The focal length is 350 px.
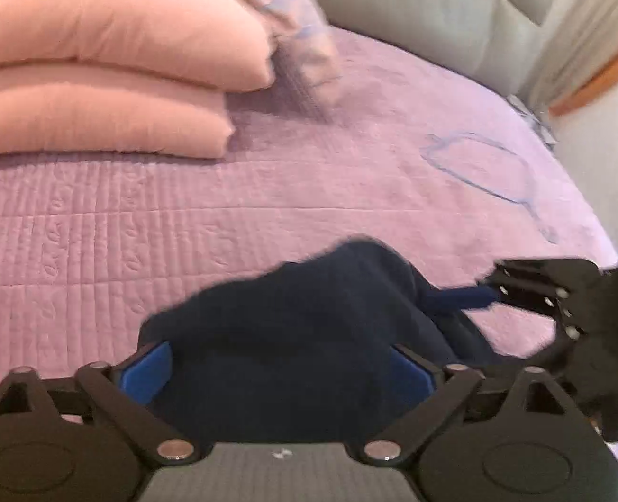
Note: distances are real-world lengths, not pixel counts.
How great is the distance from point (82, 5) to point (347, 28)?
0.752 m

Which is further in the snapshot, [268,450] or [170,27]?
[170,27]

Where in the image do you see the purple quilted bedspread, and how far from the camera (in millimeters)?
(93,228), 240 millimeters

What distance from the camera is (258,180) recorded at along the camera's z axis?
345 millimetres

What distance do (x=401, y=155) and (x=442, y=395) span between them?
1.491 ft

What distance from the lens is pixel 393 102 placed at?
0.602 metres

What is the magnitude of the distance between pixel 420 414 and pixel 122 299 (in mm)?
212

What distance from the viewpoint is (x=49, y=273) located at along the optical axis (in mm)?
205

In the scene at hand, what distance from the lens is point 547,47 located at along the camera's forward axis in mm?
1280

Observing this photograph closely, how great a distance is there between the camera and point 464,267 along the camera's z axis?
0.382m

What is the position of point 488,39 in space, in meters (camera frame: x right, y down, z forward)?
(0.639, -0.731, 0.949)

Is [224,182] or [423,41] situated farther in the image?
[423,41]

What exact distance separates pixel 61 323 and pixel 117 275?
0.055 meters

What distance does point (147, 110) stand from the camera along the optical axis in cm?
28.1

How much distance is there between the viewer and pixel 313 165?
0.390 metres

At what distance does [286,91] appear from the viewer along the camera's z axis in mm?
481

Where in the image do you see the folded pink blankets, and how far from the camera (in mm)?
(60, 82), 248 mm

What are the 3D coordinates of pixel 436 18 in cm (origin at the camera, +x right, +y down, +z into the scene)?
(39.3, -69.0, 83.8)

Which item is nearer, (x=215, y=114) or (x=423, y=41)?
(x=215, y=114)
